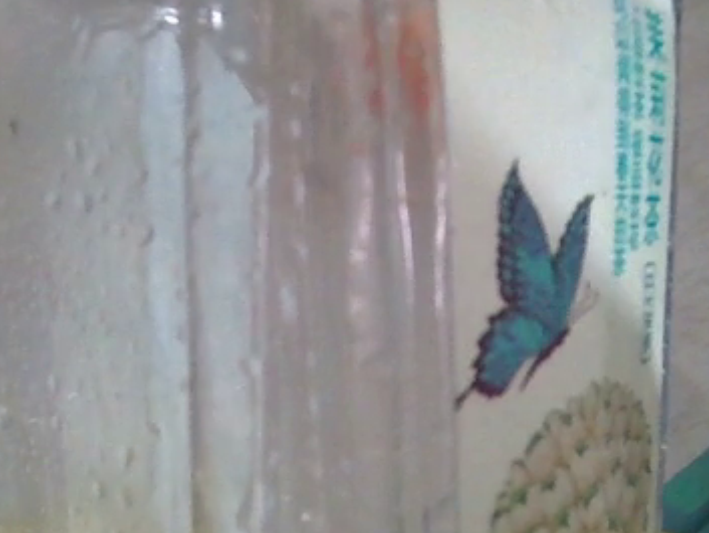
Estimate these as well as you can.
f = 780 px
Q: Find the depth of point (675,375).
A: 15.4 inches
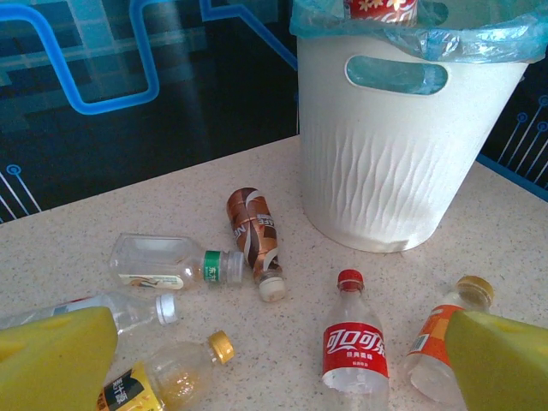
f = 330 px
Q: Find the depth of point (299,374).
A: 14.0 inches
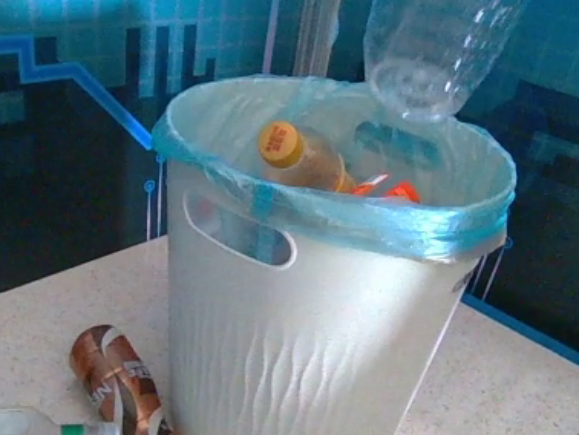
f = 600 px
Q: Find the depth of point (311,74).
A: 36.3 inches
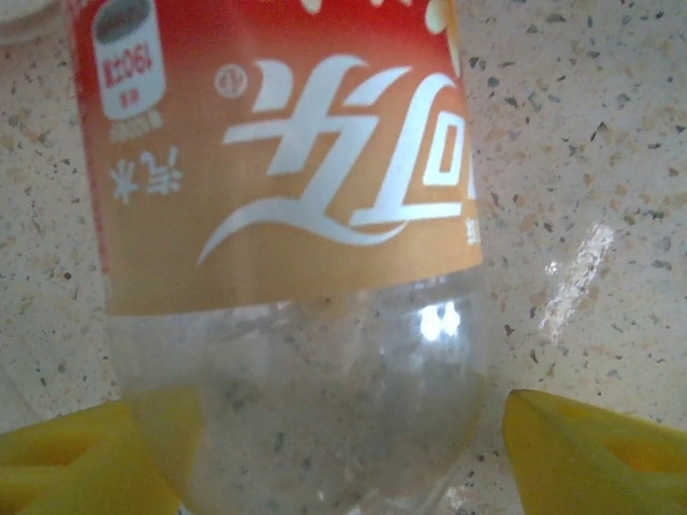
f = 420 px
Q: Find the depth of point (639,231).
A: 3.9 inches
